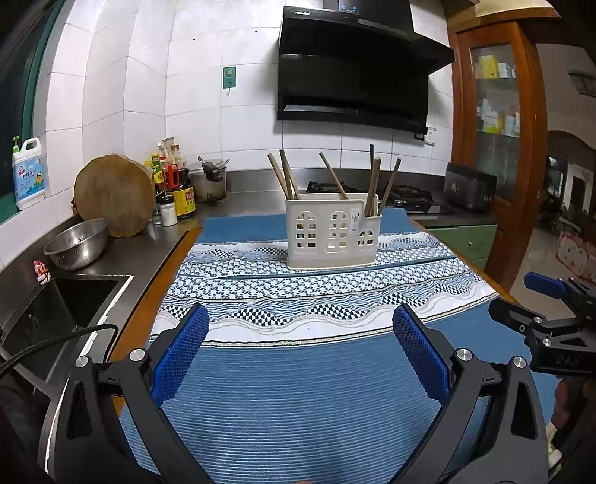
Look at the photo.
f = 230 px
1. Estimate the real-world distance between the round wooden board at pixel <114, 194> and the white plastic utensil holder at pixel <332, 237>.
28.6 inches.
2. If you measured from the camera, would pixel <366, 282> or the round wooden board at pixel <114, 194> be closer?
Pixel <366, 282>.
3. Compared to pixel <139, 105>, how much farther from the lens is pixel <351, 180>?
22.9 inches.
